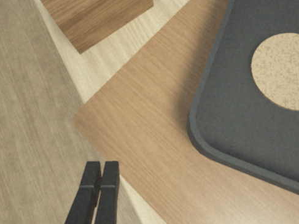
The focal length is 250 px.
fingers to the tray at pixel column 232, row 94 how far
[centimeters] 16.9 cm
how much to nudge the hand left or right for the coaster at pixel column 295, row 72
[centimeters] 17.7 cm right
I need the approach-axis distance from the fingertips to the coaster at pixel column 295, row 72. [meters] 0.132 m
